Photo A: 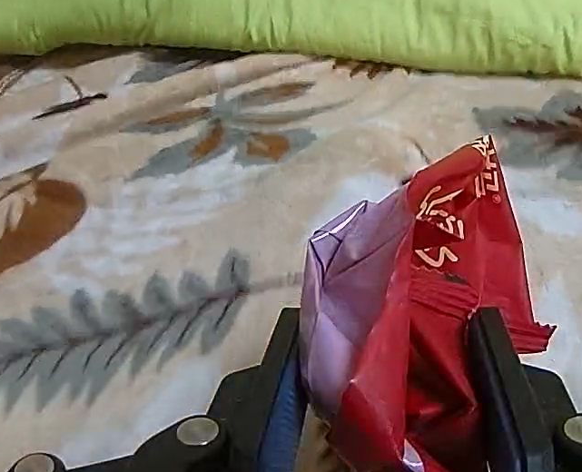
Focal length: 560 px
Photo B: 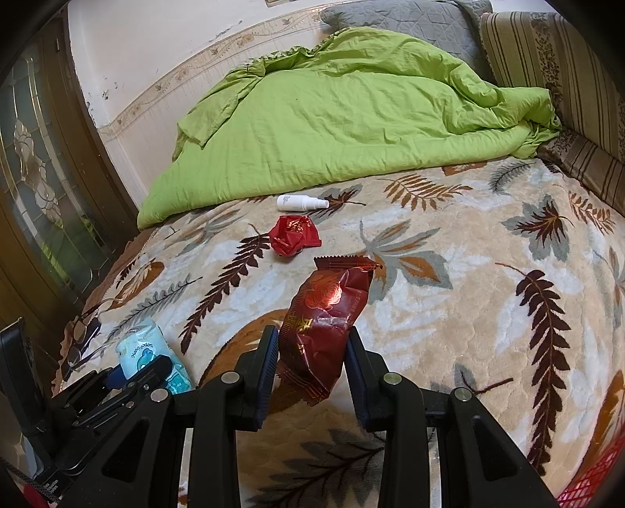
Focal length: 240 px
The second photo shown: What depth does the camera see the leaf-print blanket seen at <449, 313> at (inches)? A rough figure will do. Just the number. 7
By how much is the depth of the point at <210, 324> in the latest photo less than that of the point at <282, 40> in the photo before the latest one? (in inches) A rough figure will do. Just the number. 7
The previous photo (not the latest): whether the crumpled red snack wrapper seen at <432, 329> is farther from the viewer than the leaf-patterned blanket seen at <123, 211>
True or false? false
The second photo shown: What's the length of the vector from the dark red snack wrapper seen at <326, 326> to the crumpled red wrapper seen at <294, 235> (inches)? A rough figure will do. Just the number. 9
